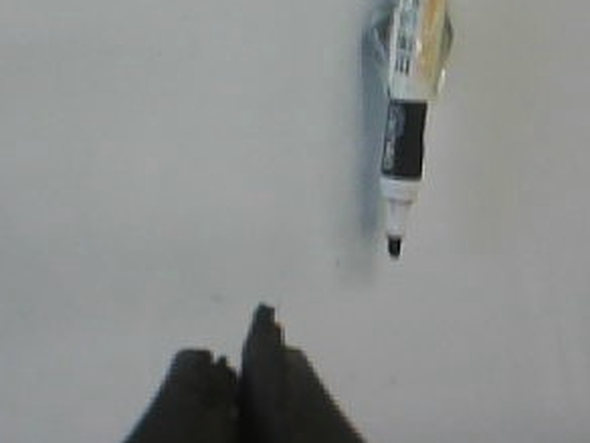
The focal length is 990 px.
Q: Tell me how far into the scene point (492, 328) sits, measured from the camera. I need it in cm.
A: About 39.2 centimetres.
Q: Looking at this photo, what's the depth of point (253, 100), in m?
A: About 0.364 metres.
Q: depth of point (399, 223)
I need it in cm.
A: About 35.4 centimetres.
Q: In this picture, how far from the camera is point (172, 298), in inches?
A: About 14.9 inches.
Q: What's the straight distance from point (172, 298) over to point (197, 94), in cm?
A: About 7.9 centimetres.
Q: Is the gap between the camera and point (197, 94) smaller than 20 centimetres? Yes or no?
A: No.
